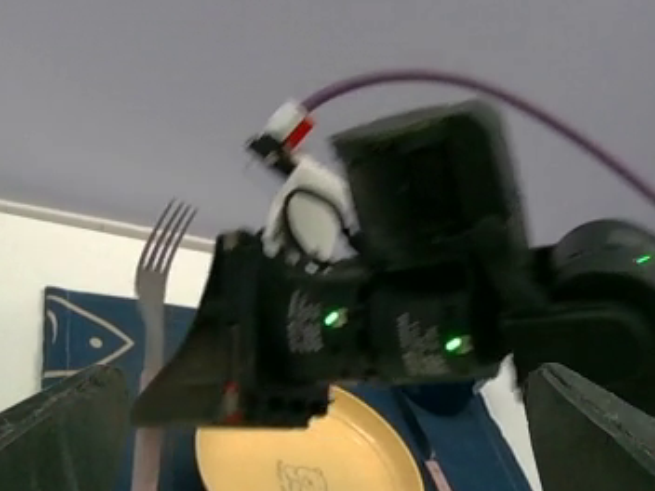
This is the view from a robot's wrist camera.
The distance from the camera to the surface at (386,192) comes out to 29 cm.
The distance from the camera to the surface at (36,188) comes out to 75 cm.
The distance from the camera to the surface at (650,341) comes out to 27 cm.
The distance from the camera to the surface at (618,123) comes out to 88 cm.
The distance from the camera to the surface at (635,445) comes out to 10 cm.
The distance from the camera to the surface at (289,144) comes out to 38 cm.
